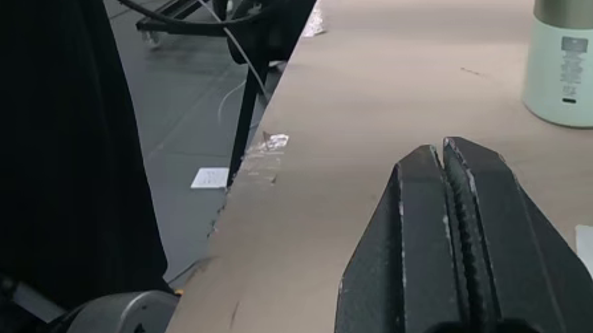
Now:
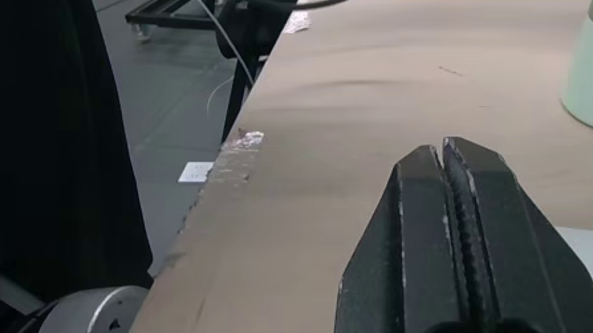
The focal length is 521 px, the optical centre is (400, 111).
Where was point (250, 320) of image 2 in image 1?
[285, 324]
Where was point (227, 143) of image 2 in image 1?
[252, 147]
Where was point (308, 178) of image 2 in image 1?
[335, 180]
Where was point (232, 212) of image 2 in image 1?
[261, 216]
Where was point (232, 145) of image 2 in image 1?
[257, 148]
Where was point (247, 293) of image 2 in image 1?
[280, 297]
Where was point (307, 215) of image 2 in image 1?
[336, 218]
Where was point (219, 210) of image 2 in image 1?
[248, 213]
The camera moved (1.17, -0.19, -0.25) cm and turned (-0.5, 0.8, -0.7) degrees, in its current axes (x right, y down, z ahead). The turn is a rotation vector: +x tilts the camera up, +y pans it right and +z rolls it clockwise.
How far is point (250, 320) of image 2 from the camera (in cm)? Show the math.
In image 1: (285, 324)
Lens distortion: small
With the camera's turn undone = (285, 324) rotated by (0.5, -0.8, 0.7) degrees = (275, 318)
Disparity in x = 275 - 250 = 25 px
Pixels from centre = 275 - 400 = -125 px
Depth = (focal length * move right - pixels from centre * move ahead) / disparity = (521 * 1.17 - (-125) * (-0.25)) / 25 = (609.57 - 31.25) / 25 = 578.32 / 25 = 23.1 cm
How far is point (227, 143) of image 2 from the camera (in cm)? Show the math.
In image 1: (252, 147)
Lens distortion: small
With the camera's turn undone = (252, 147) rotated by (0.5, -0.8, 0.7) degrees = (244, 141)
Disparity in x = 244 - 227 = 17 px
Pixels from centre = 244 - 400 = -156 px
Depth = (focal length * move right - pixels from centre * move ahead) / disparity = (521 * 1.17 - (-156) * (-0.25)) / 17 = (609.57 - 39) / 17 = 570.57 / 17 = 33.6 cm
